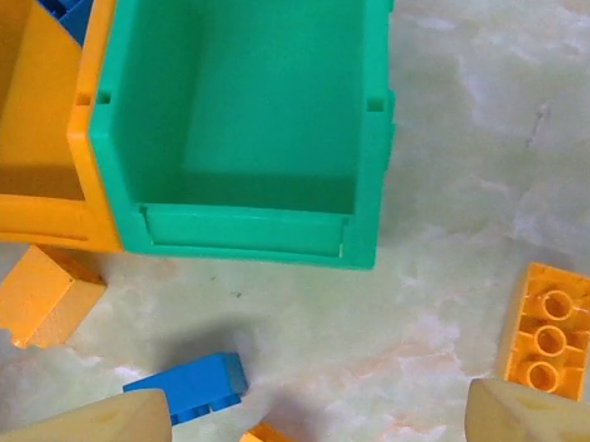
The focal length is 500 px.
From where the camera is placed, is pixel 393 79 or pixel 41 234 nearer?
pixel 41 234

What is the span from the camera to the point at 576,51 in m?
0.266

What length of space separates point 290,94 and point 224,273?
0.351 ft

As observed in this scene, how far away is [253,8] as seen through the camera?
0.980ft

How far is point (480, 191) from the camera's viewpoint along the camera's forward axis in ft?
0.837

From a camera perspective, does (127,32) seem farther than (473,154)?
No

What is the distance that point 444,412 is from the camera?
232mm

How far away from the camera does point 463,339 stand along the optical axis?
0.239m

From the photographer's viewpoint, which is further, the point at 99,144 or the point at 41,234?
the point at 41,234

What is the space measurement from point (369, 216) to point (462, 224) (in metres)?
0.070

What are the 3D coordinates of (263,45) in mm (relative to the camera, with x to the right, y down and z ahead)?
(-18, -104, 291)

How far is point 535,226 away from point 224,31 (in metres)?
0.208

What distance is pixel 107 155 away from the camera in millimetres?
209

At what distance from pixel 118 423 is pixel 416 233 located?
0.201 m

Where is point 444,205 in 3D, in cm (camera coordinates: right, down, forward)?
(7.8, -0.8, 25.6)

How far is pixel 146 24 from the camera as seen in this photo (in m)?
0.229

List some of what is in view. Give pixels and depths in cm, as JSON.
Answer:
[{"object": "upturned yellow brick", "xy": [549, 328], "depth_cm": 21.4}]

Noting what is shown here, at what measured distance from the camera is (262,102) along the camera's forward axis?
28.2cm
